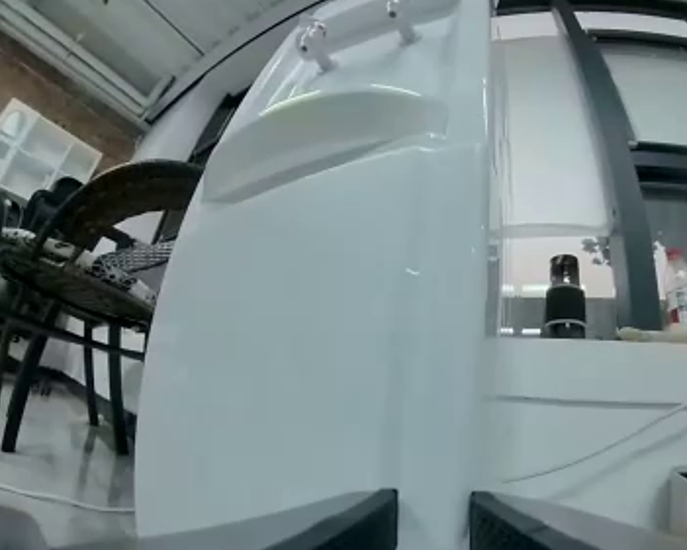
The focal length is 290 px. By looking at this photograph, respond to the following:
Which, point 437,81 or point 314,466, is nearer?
point 314,466

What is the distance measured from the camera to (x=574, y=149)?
31.20 inches

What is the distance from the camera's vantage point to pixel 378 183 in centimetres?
16.1

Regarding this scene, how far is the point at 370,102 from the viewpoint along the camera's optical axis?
17.4cm

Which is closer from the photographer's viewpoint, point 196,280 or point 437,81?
point 437,81

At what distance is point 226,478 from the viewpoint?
0.493ft

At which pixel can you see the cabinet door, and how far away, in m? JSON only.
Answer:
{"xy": [292, 410], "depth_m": 0.141}

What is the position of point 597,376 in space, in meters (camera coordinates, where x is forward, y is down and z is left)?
(0.278, 0.121, -0.331)

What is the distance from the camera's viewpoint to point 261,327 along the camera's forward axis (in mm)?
169

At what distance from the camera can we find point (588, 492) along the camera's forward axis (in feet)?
0.730

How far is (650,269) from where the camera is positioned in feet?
1.541

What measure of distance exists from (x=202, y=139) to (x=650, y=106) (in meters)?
2.936

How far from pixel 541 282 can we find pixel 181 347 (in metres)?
0.784

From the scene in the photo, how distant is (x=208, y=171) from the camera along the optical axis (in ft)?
0.772

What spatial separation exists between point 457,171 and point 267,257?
0.376 feet

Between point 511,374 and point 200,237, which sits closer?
point 200,237

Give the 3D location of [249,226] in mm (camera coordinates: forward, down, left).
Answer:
(203, -32, 61)

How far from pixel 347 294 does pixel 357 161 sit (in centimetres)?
8.0
